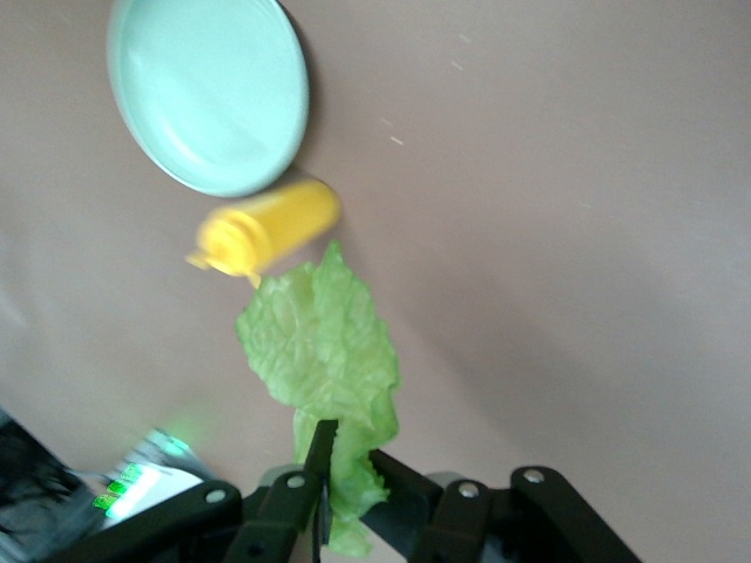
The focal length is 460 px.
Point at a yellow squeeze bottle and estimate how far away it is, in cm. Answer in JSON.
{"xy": [243, 237], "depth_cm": 30.1}
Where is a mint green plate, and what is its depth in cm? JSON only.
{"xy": [209, 79], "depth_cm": 41.9}
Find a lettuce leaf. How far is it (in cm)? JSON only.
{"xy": [313, 339], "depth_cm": 14.4}
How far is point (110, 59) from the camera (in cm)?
45.0
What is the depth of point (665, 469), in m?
0.438
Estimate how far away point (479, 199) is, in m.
0.395
